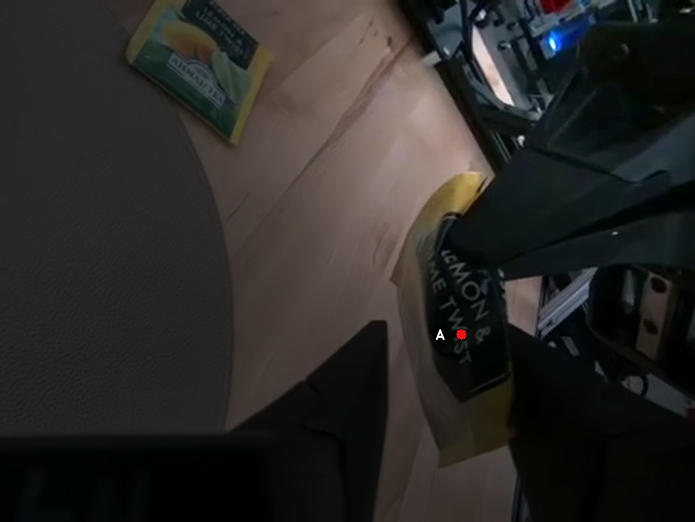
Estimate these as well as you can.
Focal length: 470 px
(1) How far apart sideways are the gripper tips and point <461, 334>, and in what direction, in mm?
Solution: Right 3 millimeters.
